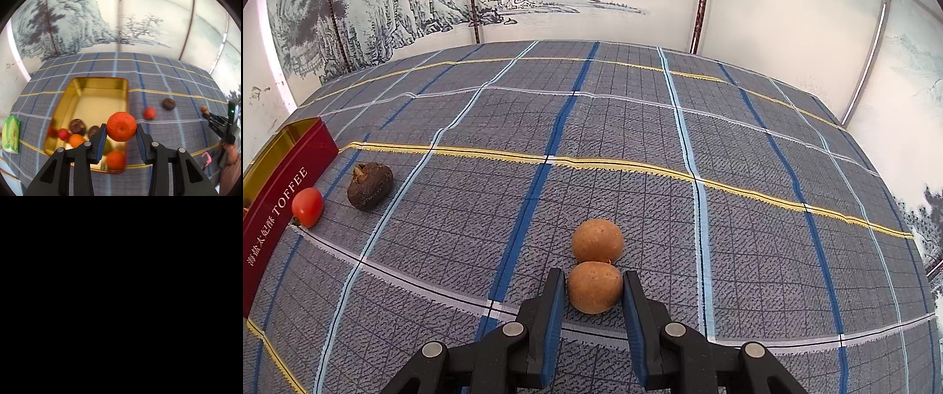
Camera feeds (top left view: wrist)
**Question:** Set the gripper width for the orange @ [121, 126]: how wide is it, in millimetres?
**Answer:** roughly 37 millimetres

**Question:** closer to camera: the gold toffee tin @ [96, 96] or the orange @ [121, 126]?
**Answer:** the orange

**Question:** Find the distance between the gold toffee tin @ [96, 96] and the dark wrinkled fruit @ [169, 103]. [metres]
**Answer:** roughly 0.219 metres

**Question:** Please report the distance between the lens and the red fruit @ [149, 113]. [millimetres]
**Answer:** roughly 219 millimetres

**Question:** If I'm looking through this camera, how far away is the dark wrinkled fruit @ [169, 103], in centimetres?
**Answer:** roughly 24.3 centimetres

